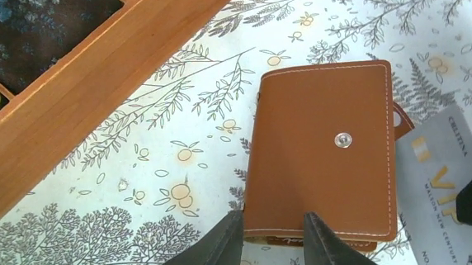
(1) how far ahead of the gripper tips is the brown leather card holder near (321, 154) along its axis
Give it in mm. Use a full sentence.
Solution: The forward offset of the brown leather card holder near (321, 154) from the gripper's fingertips along the gripper's axis is 41 millimetres.
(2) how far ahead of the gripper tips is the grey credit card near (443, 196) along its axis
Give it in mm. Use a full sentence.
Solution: The forward offset of the grey credit card near (443, 196) from the gripper's fingertips along the gripper's axis is 15 millimetres.
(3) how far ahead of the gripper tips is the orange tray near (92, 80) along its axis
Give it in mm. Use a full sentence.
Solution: The forward offset of the orange tray near (92, 80) from the gripper's fingertips along the gripper's axis is 96 millimetres.
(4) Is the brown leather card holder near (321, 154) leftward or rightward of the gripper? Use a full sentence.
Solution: From the hand's current position, the brown leather card holder near (321, 154) is to the right.
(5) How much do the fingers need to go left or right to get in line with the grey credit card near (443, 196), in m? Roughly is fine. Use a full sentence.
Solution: The side offset from the fingertips to the grey credit card near (443, 196) works out to 0.08 metres right.
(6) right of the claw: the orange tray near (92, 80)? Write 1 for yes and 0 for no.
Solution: 0
